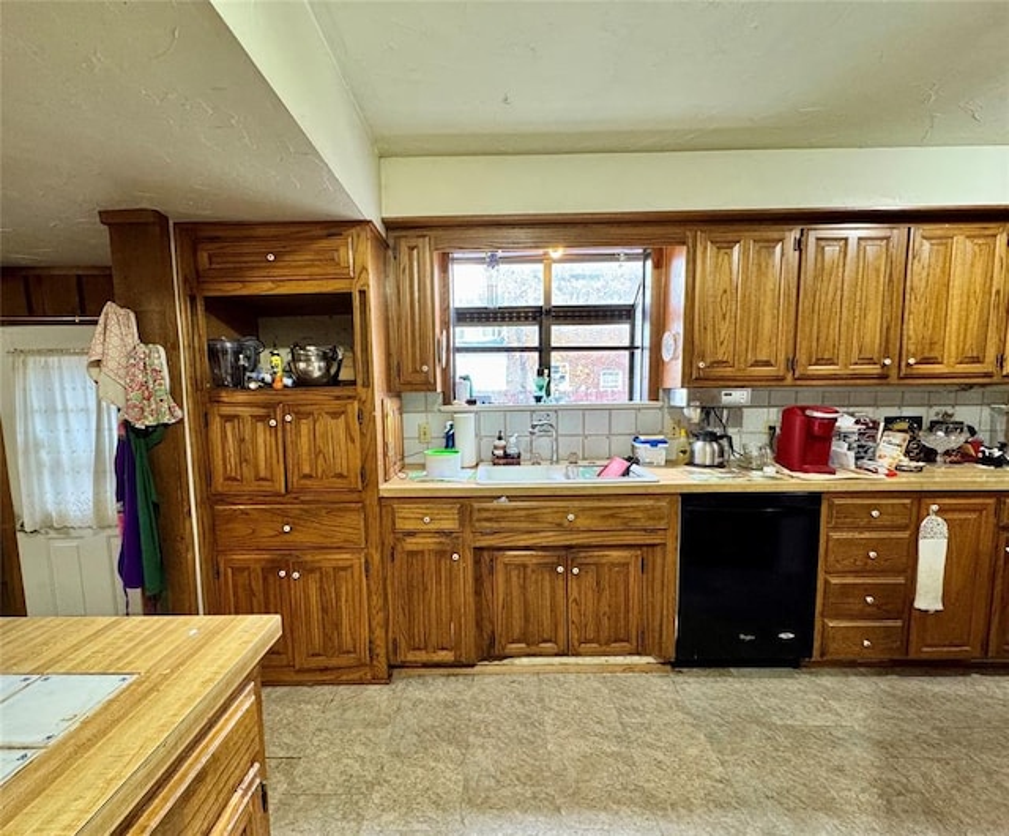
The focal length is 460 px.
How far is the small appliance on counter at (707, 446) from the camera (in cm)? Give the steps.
Opposite edges: (707, 430), (707, 467)
True size: about 20.7 cm
Apparent size = 467 - 430 = 37 px
Distance = focal length * true size / apparent size = 460 * 20.7 / 37 = 257.4 cm
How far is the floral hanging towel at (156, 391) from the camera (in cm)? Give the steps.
Opposite edges: (153, 344), (153, 427)
True size: about 34.0 cm
Apparent size = 427 - 344 = 83 px
Distance = focal length * true size / apparent size = 460 * 34.0 / 83 = 188.4 cm
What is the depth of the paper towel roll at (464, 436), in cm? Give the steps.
Opposite edges: (464, 412), (467, 468)
True size: about 31.7 cm
Apparent size = sqrt((467 - 464)^2 + (468 - 412)^2) = 56 px
Distance = focal length * true size / apparent size = 460 * 31.7 / 56 = 260.4 cm
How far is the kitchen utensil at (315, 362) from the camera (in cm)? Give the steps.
Opposite edges: (288, 364), (342, 364)
True size: about 25.2 cm
Apparent size = 342 - 288 = 54 px
Distance = focal length * true size / apparent size = 460 * 25.2 / 54 = 214.7 cm
